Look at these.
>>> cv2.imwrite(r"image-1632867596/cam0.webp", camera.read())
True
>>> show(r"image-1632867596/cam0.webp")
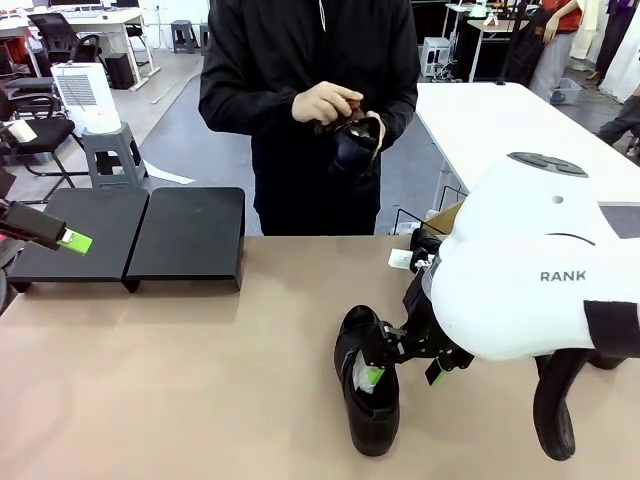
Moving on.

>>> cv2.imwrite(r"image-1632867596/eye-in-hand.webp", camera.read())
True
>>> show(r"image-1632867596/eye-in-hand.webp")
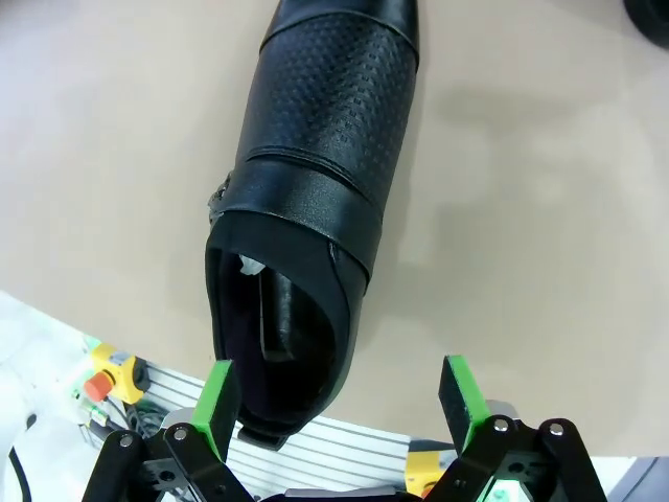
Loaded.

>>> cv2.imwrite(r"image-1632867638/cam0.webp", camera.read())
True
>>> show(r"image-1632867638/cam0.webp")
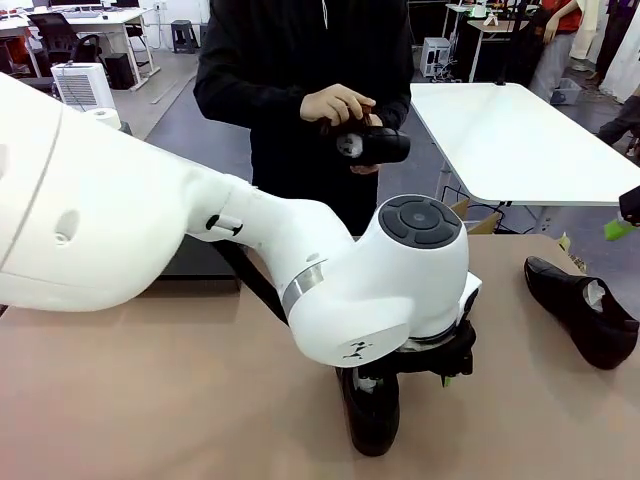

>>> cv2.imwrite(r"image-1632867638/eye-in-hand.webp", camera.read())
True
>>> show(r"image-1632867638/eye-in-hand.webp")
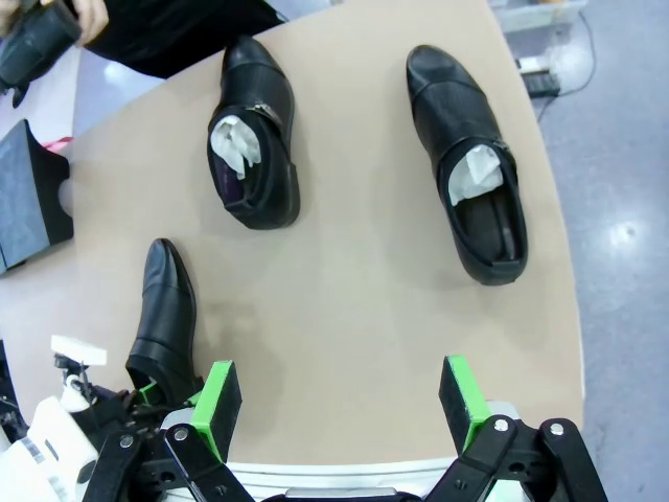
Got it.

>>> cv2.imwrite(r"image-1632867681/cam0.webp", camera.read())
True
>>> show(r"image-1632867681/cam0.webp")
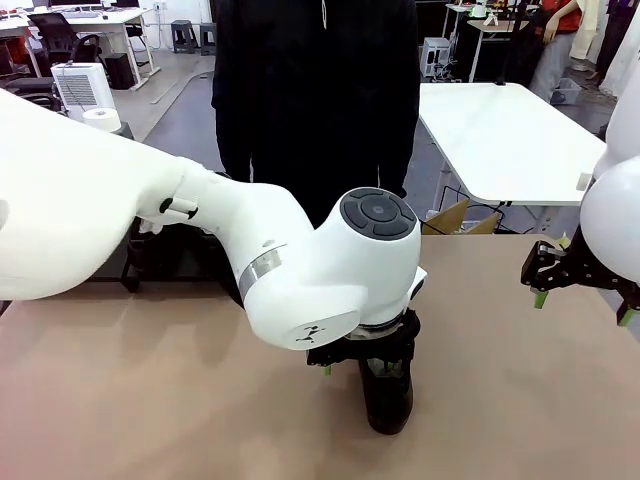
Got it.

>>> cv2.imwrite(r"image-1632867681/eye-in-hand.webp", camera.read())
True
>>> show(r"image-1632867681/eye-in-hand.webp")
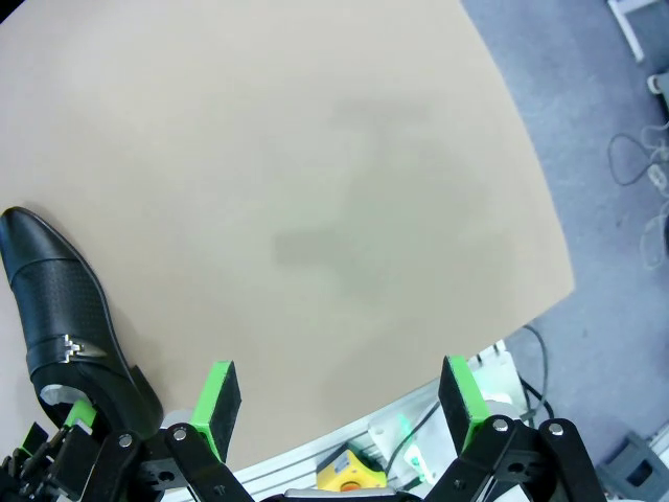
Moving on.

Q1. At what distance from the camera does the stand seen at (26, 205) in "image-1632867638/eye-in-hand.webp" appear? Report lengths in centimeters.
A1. I'd say 52.7 centimeters.

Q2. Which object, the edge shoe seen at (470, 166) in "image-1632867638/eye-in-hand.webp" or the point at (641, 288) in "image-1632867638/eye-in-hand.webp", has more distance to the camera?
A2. The point at (641, 288) in "image-1632867638/eye-in-hand.webp" is further.

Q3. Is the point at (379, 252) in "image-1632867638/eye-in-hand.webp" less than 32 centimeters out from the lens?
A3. Nope.

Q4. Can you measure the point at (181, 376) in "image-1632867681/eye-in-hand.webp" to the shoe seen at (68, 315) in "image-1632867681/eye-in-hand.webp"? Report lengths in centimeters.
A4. They're about 12.8 centimeters apart.

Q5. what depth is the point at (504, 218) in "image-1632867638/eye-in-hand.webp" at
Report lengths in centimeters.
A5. Around 34.2 centimeters.

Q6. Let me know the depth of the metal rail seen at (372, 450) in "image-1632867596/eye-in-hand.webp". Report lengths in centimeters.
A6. Roughly 46.6 centimeters from the viewpoint.

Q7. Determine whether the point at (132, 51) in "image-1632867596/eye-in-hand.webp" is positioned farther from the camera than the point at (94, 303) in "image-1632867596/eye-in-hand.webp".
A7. Nope.

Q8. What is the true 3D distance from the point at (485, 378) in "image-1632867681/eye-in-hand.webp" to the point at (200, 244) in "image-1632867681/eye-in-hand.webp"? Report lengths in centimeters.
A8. The distance is about 43.8 centimeters.

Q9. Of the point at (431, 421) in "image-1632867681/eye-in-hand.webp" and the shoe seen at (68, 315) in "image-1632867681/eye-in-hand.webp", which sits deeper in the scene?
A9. The point at (431, 421) in "image-1632867681/eye-in-hand.webp", by depth.

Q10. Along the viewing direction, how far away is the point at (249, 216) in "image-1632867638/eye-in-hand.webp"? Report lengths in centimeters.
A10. 38.7 centimeters from the camera.

